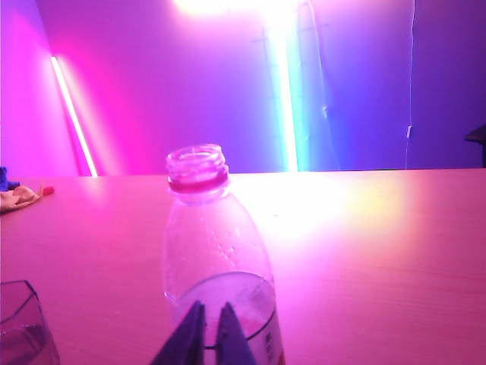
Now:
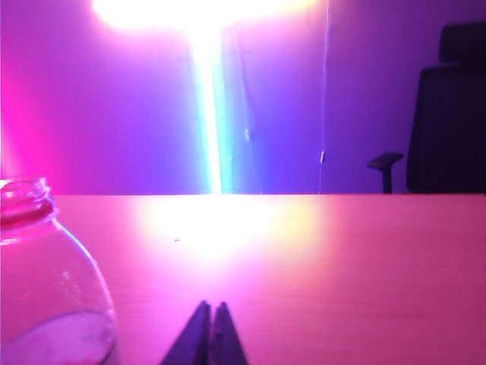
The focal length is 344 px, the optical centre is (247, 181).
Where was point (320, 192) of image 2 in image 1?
[407, 167]
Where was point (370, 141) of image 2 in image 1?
[466, 111]
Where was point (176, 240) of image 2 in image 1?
[274, 215]
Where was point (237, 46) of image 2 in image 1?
[313, 19]
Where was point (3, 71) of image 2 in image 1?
[96, 66]
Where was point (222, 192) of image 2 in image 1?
[299, 170]
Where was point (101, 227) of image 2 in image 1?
hidden
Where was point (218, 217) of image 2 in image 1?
[311, 193]
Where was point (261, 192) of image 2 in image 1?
[340, 168]
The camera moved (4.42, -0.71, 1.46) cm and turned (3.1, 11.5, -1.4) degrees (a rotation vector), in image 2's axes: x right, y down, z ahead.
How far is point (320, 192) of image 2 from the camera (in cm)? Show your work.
Same point in image 1: (407, 167)
Lens distortion: small
Corrected for the turn = (407, 167) rotated by (-3.1, -11.5, 1.4) degrees = (329, 189)
Parallax in x = 329 - 320 = 9 px, too small to triangulate
Estimated depth ≈ 194.2 cm
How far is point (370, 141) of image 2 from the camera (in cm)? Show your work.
Same point in image 1: (466, 111)
Lens distortion: small
Corrected for the turn = (466, 111) rotated by (-3.1, -11.5, 1.4) degrees = (379, 140)
Parallax in x = 379 - 370 = 9 px, too small to triangulate
Estimated depth ≈ 179.1 cm
